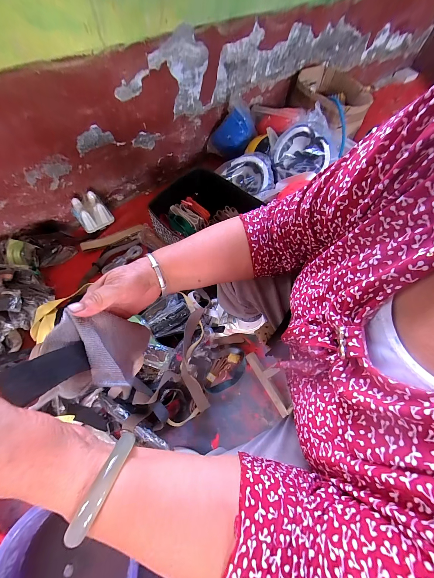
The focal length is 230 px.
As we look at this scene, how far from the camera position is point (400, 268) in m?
0.176

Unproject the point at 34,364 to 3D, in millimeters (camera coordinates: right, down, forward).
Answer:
(-159, 66, 203)

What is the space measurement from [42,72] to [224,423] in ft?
3.657

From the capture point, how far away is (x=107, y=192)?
102.1cm

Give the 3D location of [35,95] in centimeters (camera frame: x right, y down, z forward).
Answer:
(-51.9, -55.5, 66.8)

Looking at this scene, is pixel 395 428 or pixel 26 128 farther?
pixel 26 128

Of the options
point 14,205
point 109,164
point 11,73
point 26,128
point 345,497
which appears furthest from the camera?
point 109,164

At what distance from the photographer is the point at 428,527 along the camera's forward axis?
0.140 meters

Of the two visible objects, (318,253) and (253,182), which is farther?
(253,182)

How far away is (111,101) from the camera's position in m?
0.798

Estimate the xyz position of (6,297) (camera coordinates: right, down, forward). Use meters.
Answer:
(-0.620, 0.025, 0.687)

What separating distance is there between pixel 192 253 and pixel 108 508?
10.45 inches

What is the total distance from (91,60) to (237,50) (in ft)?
1.839

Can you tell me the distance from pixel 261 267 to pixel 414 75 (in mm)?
2693

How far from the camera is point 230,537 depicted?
0.179m

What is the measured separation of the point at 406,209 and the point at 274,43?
1275mm

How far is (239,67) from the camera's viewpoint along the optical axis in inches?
37.87

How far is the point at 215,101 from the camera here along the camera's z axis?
3.368 ft

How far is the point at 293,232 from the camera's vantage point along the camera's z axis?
0.996ft

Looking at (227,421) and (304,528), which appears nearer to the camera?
(304,528)

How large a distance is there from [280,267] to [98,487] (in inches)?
12.96

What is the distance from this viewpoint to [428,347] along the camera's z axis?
0.170 meters

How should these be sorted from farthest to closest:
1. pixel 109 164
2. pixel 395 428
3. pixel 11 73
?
pixel 109 164
pixel 11 73
pixel 395 428
